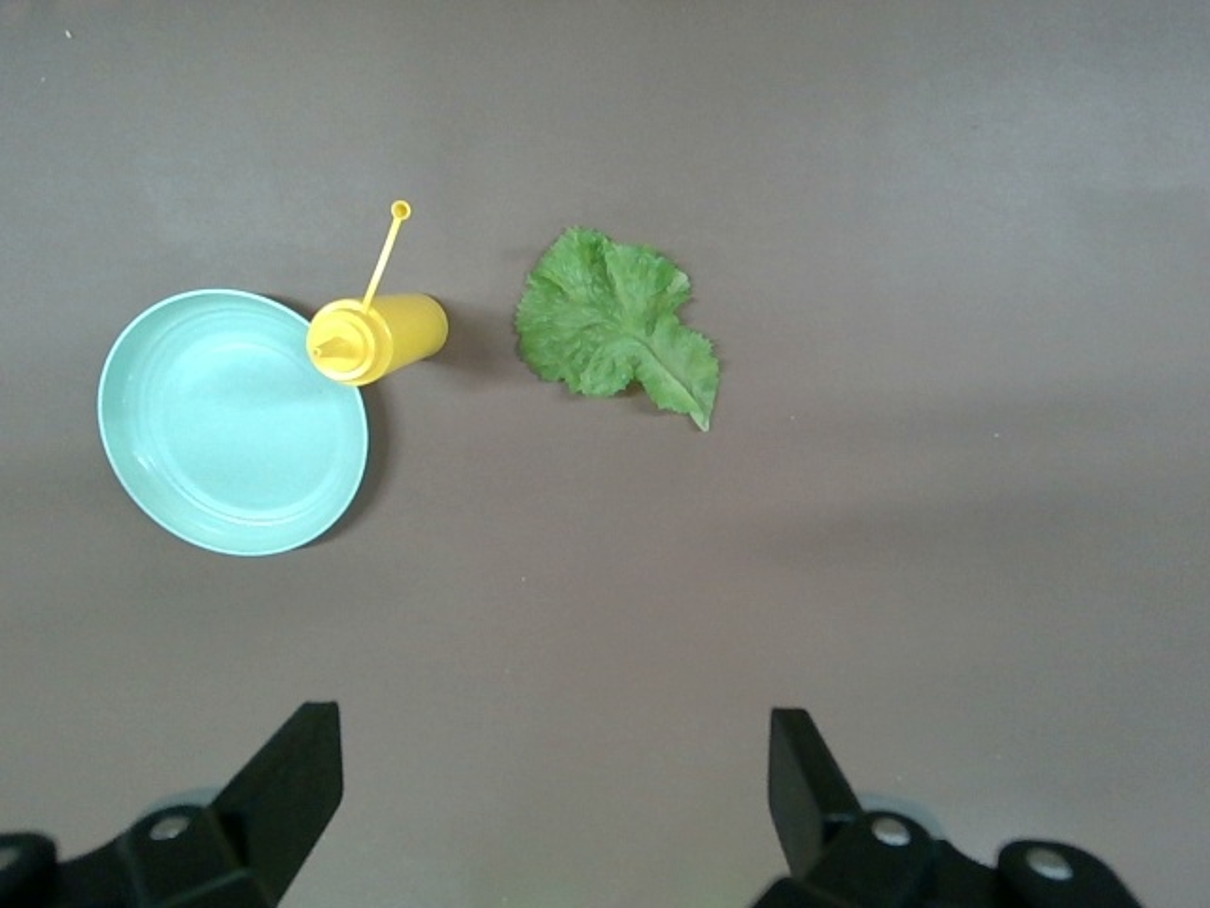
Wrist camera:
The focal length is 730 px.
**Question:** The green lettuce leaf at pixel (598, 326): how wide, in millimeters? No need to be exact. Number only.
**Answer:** 142

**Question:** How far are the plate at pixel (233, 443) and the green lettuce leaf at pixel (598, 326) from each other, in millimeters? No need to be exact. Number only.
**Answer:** 293

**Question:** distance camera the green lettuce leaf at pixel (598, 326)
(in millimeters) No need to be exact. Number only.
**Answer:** 529

